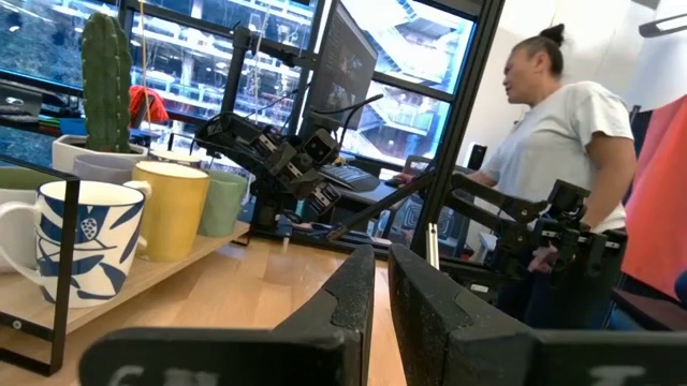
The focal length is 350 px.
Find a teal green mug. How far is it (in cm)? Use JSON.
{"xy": [228, 182], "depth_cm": 56.8}
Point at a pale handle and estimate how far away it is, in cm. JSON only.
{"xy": [134, 183], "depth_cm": 39.3}
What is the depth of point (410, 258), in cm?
9.3
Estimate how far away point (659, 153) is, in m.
2.139
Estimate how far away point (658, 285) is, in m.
2.006
